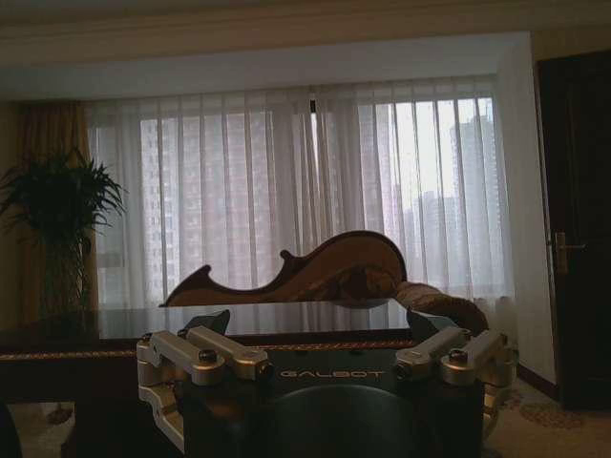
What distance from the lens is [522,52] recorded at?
7.533 feet

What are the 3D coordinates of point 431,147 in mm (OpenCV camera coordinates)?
(1107, -708, 3144)

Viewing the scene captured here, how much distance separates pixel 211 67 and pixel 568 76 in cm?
216.4

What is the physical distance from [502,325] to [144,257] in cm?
301.3

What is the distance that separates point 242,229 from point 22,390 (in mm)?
2285

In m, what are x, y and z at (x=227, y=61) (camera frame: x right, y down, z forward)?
(-0.482, -1.120, 2.453)

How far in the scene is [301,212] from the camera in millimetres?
3159

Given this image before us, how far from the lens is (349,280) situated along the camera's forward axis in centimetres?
226.3

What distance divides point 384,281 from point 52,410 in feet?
7.33

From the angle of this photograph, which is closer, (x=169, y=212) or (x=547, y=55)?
(x=547, y=55)

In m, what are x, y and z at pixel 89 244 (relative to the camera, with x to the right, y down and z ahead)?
(-1.529, 0.098, 2.686)

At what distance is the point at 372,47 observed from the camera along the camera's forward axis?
2346mm

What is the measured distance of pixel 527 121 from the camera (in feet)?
7.50

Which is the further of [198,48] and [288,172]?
[288,172]

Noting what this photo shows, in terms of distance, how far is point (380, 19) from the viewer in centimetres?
225.0

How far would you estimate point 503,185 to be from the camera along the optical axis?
10.142ft

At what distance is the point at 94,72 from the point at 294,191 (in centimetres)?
166.8

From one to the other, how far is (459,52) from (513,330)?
2.18m

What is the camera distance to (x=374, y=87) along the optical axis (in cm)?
319.0

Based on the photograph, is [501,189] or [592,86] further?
[501,189]

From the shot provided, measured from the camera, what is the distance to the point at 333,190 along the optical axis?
3.18 m
